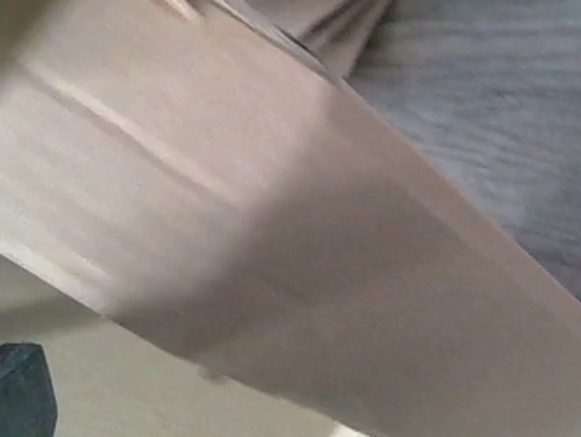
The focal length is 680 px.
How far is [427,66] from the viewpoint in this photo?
13.20 inches

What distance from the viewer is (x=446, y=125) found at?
31.6 centimetres

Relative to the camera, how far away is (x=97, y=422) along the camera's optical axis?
0.23 metres

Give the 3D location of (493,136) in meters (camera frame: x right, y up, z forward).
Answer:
(0.090, 0.037, 0.296)

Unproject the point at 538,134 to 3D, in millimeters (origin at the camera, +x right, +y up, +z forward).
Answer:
(105, 36, 280)

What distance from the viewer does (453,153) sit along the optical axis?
1.012 feet

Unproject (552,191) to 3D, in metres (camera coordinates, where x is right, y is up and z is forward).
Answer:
(0.105, 0.011, 0.269)

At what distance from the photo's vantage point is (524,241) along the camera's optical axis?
27.1 centimetres

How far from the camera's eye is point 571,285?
0.25 m

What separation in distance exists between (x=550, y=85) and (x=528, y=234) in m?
0.07

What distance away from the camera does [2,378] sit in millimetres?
91

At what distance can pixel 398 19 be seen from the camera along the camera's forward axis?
361 mm

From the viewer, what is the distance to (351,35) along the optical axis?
14.23 inches
